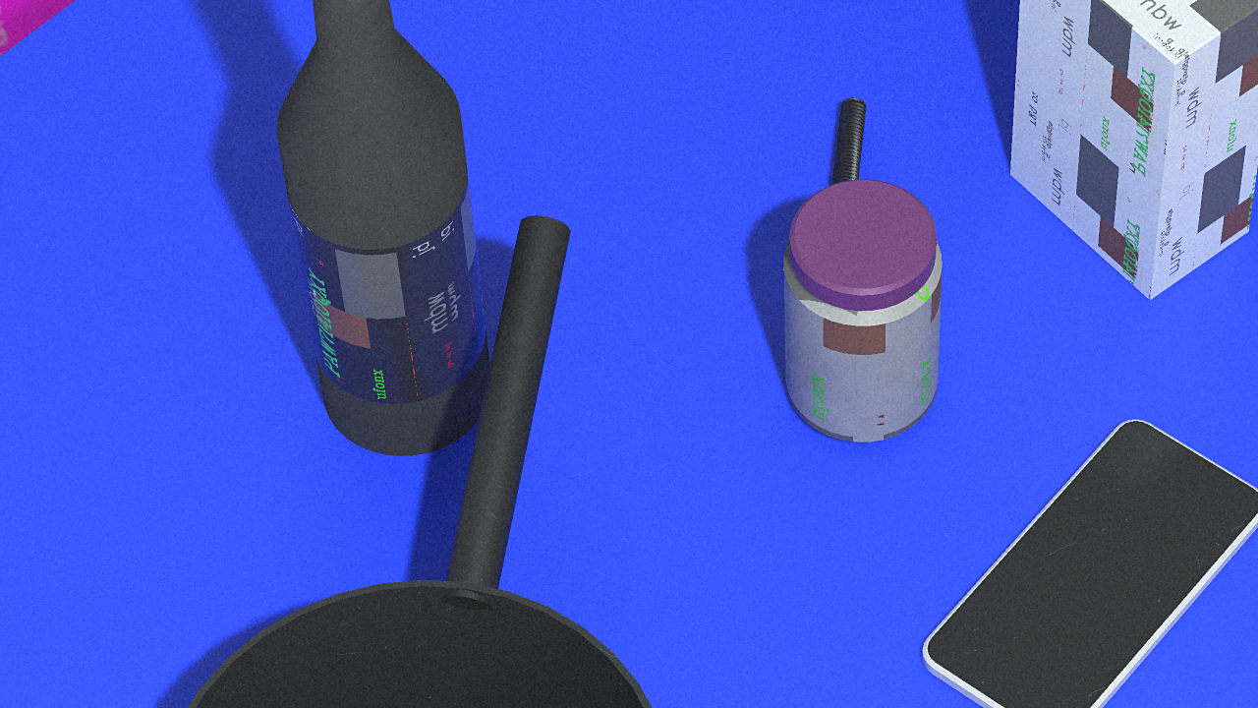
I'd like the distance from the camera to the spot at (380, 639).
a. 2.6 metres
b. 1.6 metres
b. 1.6 metres
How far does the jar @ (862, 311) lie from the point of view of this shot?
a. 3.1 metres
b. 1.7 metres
b. 1.7 metres
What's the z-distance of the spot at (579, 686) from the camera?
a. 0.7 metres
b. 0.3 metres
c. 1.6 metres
c. 1.6 metres
